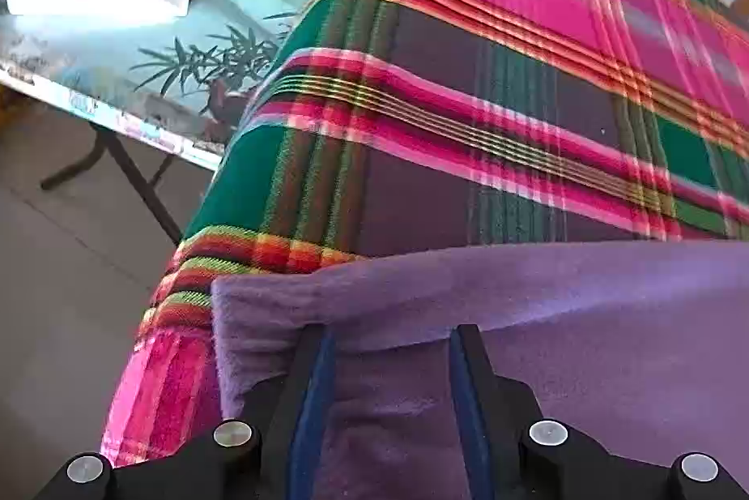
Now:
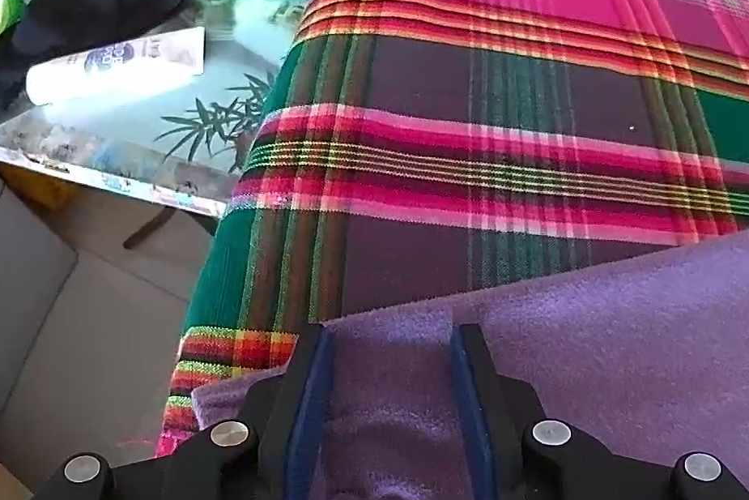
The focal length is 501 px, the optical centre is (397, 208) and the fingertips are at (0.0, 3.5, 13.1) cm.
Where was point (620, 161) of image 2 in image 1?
[592, 155]
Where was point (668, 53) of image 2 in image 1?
[636, 80]
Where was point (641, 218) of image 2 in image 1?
[606, 204]
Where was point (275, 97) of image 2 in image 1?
[302, 38]
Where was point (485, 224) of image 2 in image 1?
[484, 181]
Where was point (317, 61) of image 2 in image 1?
[348, 14]
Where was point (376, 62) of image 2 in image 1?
[400, 28]
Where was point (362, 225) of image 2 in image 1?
[382, 160]
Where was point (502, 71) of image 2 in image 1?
[503, 61]
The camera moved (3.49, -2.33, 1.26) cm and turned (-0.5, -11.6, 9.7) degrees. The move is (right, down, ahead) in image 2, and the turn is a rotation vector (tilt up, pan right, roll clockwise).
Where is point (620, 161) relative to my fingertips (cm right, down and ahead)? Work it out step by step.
Match in image 1: (592, 155)
Lens distortion: noticeable, but triangulation still works here
Without the rotation = (592, 155) rotated by (0.5, 11.6, -9.7) degrees = (706, 100)
Parallax in x = 706 - 620 = 86 px
Pixels from centre = 706 - 397 = 309 px
Depth = (focal length * move right - pixels from centre * move ahead) / parallax = (501 * 3.49 - 309 * 1.26) / 86 = (1748.49 - 389.34) / 86 = 1359.15 / 86 = 15.8 cm
Right of the camera ~ 7.6 cm
Down from the camera ~ -1.6 cm
Offset = (right, down, depth) - fingertips = (7.6, -1.6, 15.8) - (0.0, 3.5, 13.1) = (7.6, -5.1, 2.7) cm
Is that point where the fingertips would close? no
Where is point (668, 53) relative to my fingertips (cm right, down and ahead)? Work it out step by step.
Match in image 1: (636, 80)
Lens distortion: too large to triangulate
Estimated depth ~ 19.2 cm
Right of the camera ~ 12.1 cm
Down from the camera ~ -6.9 cm
Offset = (right, down, depth) - fingertips = (12.1, -6.9, 19.2) - (0.0, 3.5, 13.1) = (12.1, -10.4, 6.1) cm
Is that point where the fingertips would close? no
